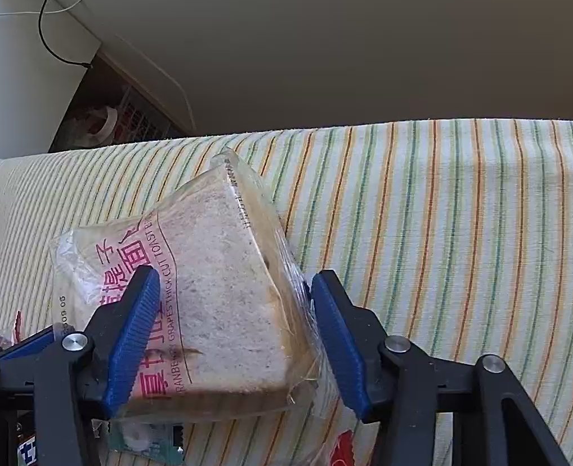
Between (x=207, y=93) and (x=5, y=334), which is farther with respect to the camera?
(x=207, y=93)

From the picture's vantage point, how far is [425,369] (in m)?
0.072

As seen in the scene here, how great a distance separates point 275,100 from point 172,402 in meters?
0.561

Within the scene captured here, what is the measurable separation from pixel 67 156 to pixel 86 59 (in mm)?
448

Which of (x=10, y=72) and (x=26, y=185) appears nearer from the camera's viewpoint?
(x=26, y=185)

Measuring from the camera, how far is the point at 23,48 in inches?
15.77

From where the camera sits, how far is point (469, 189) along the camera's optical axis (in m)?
0.120

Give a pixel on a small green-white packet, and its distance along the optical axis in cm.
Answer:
(146, 441), 13.4 cm

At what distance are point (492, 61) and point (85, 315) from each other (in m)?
0.552

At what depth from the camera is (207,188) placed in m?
0.122

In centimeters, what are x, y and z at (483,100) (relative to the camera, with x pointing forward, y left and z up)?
(47.9, -33.5, 20.1)

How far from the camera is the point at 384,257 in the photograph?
12.8cm

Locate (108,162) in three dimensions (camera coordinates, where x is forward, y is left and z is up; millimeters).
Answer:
(210, 120, 47)

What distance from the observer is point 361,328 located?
90mm

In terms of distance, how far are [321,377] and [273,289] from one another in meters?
0.041

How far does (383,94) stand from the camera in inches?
20.69

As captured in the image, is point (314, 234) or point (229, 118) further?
point (229, 118)

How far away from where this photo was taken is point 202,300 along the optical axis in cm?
11.2
